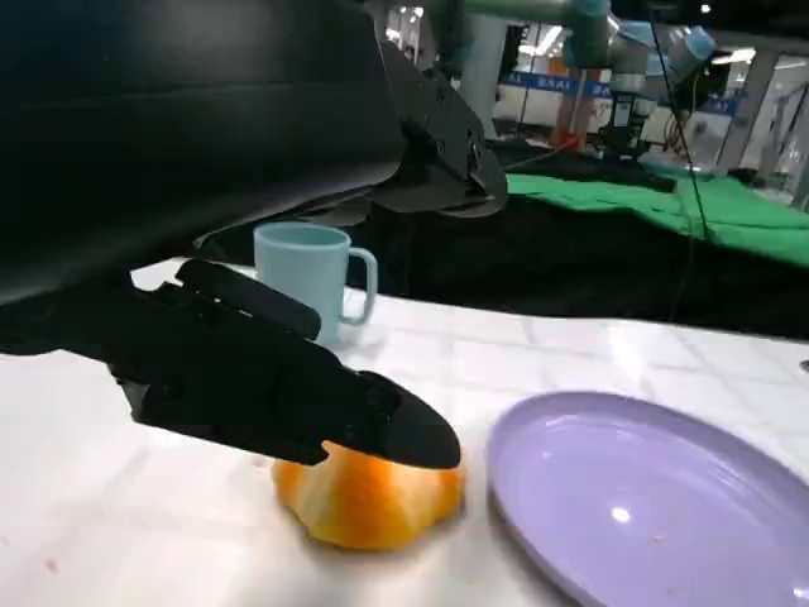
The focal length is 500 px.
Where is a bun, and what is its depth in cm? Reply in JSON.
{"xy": [368, 497], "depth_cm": 23.8}
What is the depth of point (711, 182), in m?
1.32
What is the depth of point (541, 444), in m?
0.33
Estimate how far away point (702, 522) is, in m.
0.29
